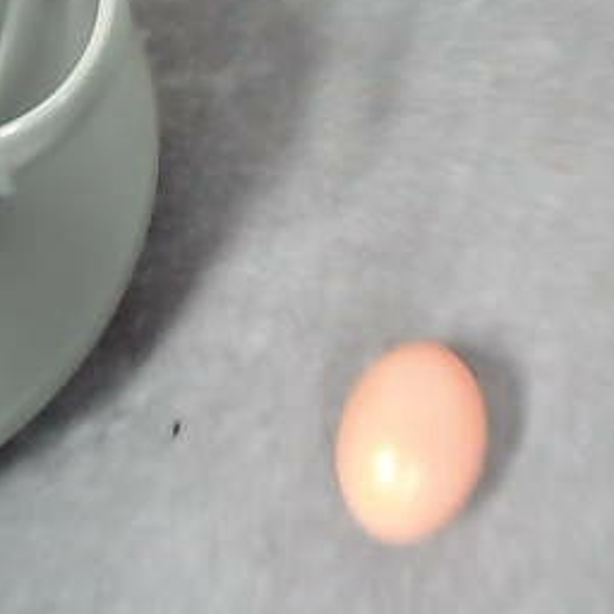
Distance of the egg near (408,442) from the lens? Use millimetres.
About 303 mm.

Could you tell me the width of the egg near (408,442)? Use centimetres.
About 4.4 cm.

